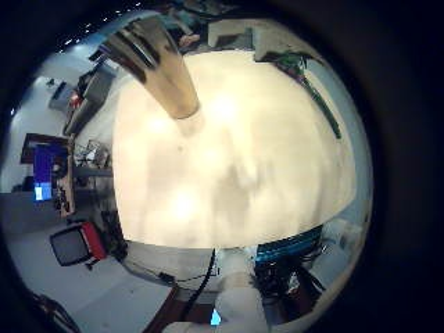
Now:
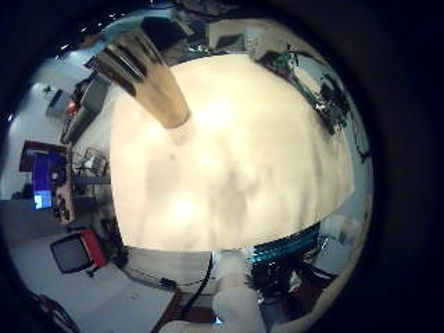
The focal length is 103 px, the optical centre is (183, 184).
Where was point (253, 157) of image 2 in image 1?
[261, 154]
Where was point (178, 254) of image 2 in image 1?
[177, 249]
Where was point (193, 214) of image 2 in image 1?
[198, 209]
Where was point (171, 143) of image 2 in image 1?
[179, 134]
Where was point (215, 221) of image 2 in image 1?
[220, 217]
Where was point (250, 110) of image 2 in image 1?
[259, 107]
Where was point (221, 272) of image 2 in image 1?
[224, 271]
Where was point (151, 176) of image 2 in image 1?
[156, 169]
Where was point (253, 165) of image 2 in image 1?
[261, 162]
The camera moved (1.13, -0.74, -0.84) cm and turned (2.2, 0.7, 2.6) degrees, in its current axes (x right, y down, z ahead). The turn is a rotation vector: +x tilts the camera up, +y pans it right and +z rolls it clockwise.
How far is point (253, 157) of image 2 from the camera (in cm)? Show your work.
In image 1: (261, 154)
Lens distortion: too large to triangulate
Estimated depth: about 23.3 cm
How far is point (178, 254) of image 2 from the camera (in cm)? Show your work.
In image 1: (177, 249)
Lens distortion: too large to triangulate
Estimated depth: about 109.7 cm
